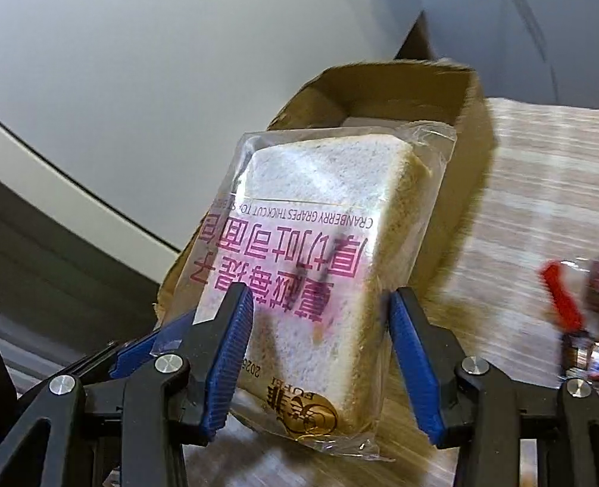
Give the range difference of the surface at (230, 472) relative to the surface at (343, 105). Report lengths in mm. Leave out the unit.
-97
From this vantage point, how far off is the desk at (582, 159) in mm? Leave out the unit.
191
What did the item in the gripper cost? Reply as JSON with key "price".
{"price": "can't tell from the photo"}
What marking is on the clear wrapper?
Pink printed lettering
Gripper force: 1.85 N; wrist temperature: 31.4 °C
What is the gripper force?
1.85 N
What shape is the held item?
It is a roughly rectangular block.
